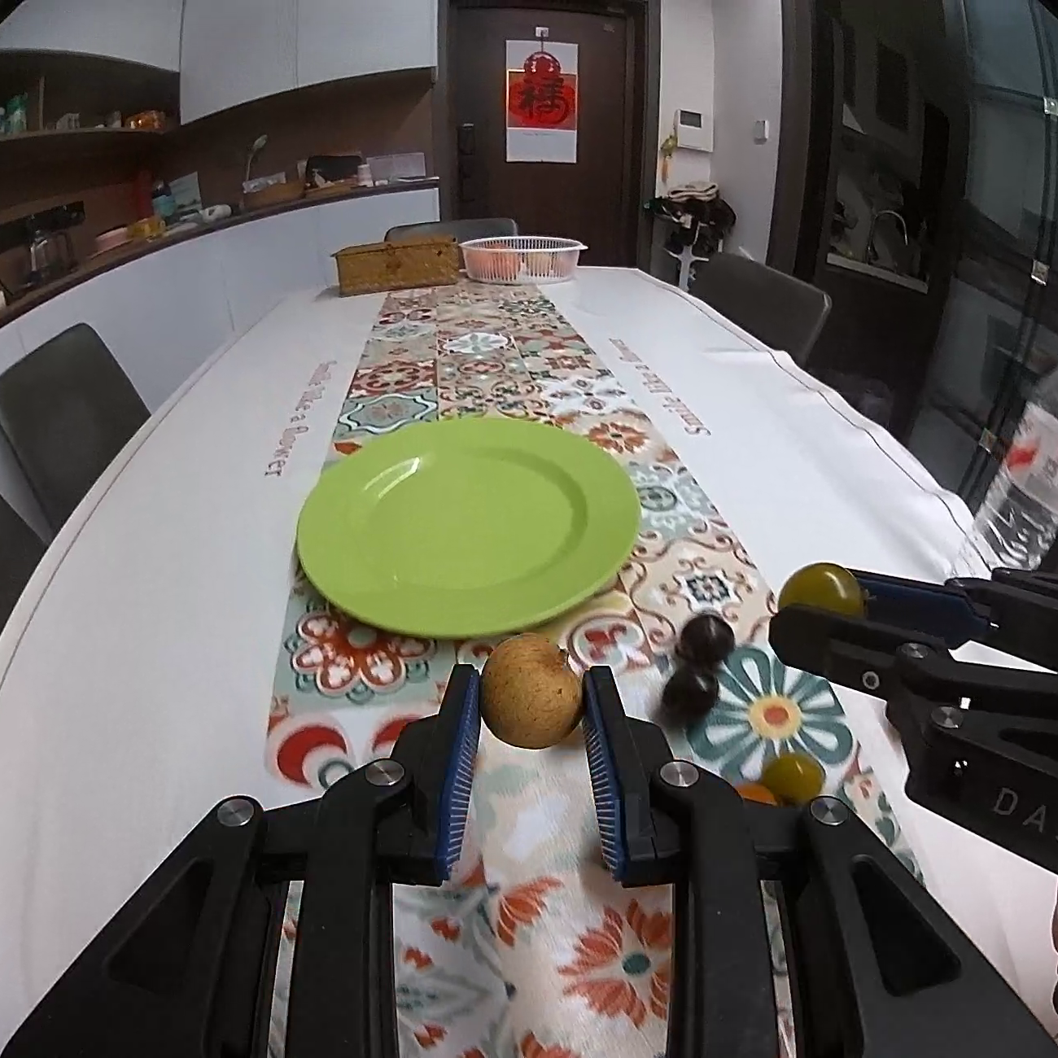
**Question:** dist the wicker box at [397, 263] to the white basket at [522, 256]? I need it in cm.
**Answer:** 25.5 cm

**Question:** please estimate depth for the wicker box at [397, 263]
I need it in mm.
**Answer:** 869 mm

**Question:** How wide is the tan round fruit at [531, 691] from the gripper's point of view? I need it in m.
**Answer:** 0.023 m

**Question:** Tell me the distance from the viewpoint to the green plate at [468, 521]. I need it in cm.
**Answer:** 32.4 cm

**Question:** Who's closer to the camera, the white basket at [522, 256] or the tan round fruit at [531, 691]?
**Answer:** The tan round fruit

